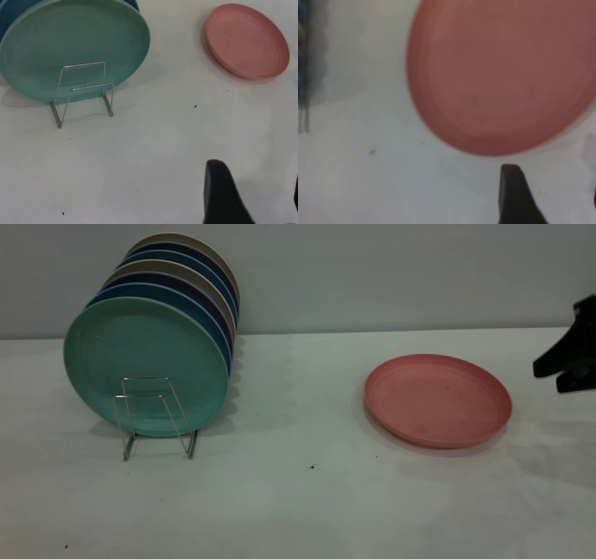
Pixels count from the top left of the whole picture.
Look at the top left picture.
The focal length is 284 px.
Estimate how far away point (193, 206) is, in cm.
44.1
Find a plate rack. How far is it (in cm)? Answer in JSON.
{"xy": [90, 87], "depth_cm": 45.4}
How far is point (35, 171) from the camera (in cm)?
40.2
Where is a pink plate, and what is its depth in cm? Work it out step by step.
Pixel: (247, 39)
Opposite edges: (209, 15), (283, 71)
Apparent size = √((283 - 209)² + (71 - 15)²) = 93 px
True size ≈ 19.6 cm
Distance = focal length × true size / apparent size = 284 × 19.6 / 93 = 59.9 cm
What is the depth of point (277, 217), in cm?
46.9
